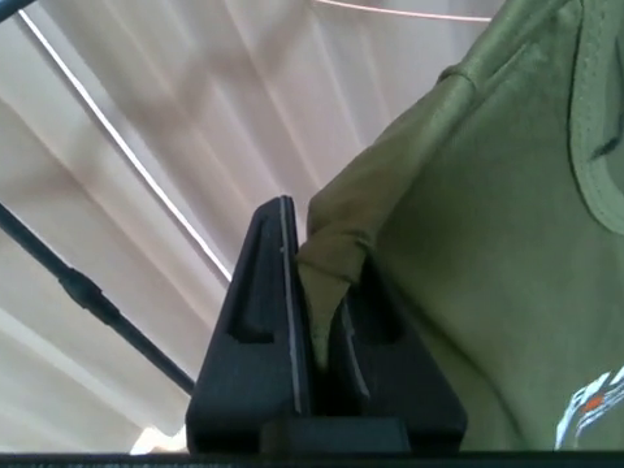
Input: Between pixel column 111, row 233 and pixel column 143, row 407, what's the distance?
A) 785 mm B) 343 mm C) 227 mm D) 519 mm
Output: D
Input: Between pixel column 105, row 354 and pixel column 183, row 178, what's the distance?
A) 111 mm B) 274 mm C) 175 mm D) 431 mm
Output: D
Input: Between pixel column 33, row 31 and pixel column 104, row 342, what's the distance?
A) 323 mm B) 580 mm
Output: B
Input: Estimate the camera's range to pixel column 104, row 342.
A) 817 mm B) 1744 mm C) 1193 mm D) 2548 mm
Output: A
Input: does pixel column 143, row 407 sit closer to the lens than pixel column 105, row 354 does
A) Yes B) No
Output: B
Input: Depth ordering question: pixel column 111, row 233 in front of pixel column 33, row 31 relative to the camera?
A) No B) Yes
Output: A
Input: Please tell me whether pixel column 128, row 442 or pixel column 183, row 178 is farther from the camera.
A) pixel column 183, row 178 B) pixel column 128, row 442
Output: B
